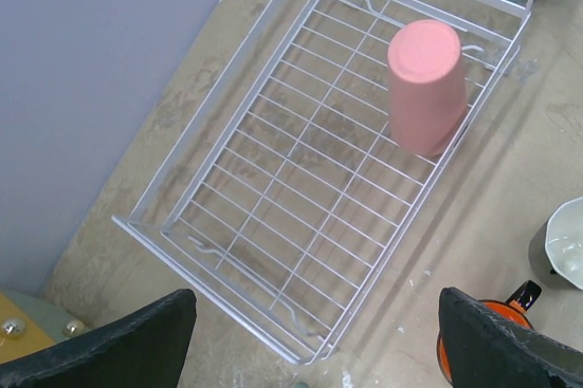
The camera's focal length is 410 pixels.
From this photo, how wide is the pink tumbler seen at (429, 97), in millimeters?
About 67 millimeters across.
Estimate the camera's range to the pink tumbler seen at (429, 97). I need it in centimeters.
Estimated at 35.4 centimeters.
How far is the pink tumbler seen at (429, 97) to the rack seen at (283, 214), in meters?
About 0.249 meters.
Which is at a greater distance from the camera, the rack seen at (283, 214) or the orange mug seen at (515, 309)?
The rack is the farther one.
